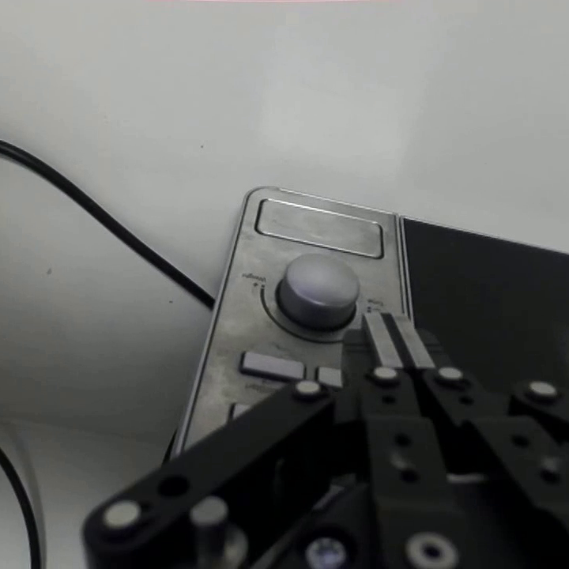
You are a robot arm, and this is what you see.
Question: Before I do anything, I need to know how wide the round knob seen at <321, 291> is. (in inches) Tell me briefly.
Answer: The true width of the round knob seen at <321, 291> is 1.2 in.

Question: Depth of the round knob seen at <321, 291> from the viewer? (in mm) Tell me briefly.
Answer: Measured from the camera, the round knob seen at <321, 291> is 208 mm away.

